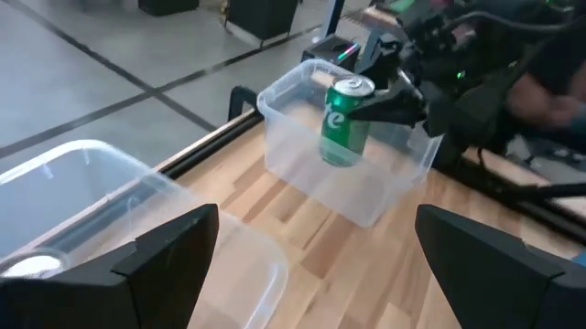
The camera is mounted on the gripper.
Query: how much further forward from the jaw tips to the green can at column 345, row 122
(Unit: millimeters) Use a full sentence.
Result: The fingertips would come level with the green can at column 345, row 122 after a forward move of 284 millimeters.
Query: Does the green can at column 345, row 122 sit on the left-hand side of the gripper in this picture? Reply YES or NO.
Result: NO
